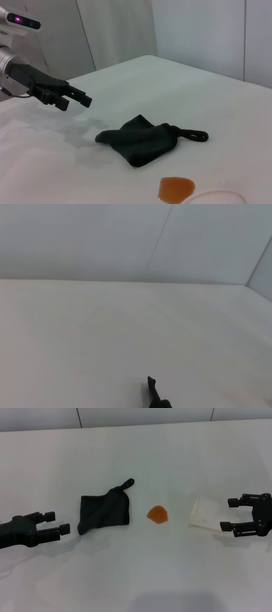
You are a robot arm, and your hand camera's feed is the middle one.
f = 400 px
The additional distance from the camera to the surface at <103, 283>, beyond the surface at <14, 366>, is 25.2 cm.
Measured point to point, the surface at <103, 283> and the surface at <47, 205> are 14.0 cm apart.
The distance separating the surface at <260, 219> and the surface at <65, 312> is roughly 55.7 cm.
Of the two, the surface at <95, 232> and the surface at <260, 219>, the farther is the surface at <260, 219>.
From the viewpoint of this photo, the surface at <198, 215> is 70.2 cm away.
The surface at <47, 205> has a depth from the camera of 49.5 cm.
